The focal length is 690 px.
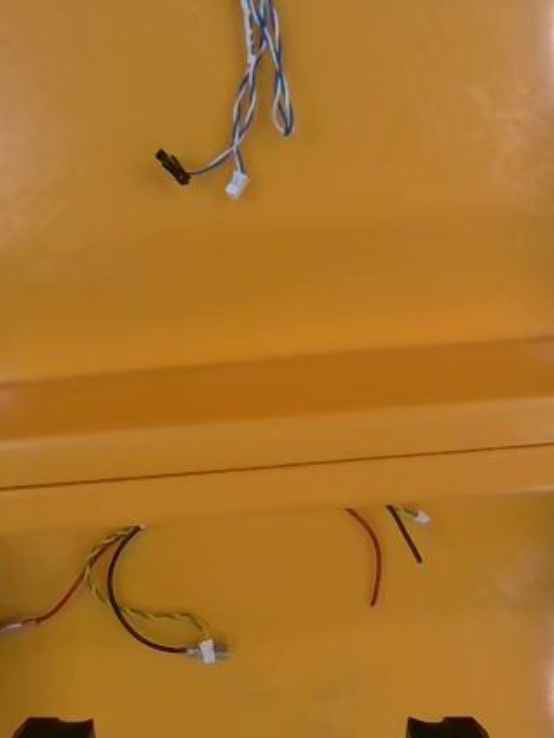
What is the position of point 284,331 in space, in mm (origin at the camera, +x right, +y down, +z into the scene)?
(3, -14, 263)

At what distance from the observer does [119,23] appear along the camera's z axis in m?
0.24

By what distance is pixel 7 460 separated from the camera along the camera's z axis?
20.6 cm

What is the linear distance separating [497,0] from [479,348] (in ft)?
0.39

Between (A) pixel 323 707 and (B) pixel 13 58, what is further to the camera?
(A) pixel 323 707

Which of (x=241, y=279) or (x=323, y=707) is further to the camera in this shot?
(x=323, y=707)

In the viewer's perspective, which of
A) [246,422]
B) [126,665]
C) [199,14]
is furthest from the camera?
[126,665]

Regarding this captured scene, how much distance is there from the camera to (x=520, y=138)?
0.827ft

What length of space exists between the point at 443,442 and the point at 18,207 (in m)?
0.17

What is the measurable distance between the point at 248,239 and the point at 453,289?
0.08m

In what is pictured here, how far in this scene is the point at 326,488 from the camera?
0.21m

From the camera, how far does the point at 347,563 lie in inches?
11.17

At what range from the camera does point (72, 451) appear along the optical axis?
206 millimetres

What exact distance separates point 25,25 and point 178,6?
0.05 metres

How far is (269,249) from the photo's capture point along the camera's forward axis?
257 millimetres

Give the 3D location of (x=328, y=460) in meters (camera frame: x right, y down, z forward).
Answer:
(0.015, 0.028, 0.207)

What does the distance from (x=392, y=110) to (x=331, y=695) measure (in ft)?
0.79

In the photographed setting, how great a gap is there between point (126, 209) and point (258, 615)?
17.3 cm

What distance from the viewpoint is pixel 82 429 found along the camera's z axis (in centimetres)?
21.0

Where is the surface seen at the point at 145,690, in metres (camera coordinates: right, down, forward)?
(-0.058, 0.142, 0.293)

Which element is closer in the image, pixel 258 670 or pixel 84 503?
pixel 84 503

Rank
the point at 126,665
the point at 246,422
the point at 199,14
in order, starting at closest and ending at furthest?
the point at 246,422 < the point at 199,14 < the point at 126,665

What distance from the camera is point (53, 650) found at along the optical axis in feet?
0.94
